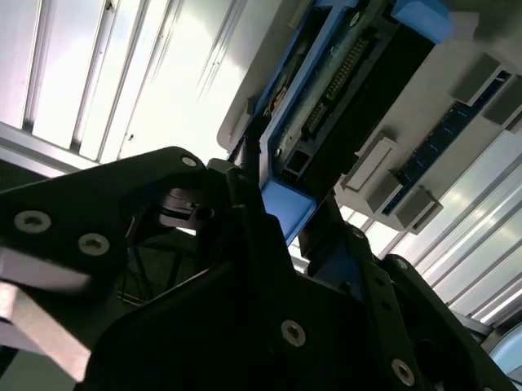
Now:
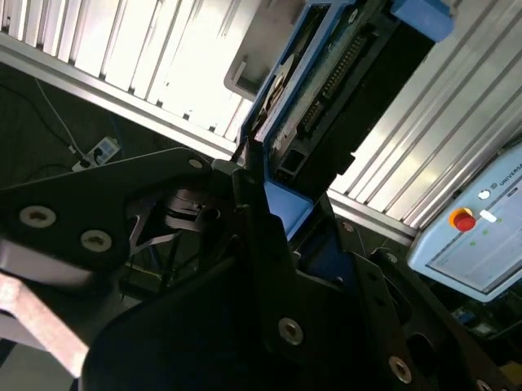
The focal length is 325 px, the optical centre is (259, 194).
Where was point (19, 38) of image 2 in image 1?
out of view
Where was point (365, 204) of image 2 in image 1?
hidden
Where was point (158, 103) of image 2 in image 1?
hidden
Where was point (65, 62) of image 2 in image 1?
out of view
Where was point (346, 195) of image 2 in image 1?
hidden
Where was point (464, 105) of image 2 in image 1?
out of view
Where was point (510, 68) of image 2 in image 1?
out of view
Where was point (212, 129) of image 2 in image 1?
hidden
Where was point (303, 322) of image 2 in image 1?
on the gripper
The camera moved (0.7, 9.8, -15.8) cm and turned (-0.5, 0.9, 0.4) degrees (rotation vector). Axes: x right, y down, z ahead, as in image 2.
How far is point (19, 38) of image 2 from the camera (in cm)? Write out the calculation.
Same point in image 1: out of view, so can't triangulate
Depth by eye ≈ 39.8 cm
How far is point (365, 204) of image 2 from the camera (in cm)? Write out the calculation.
Same point in image 1: hidden, so can't triangulate
Depth by eye ≈ 54.0 cm
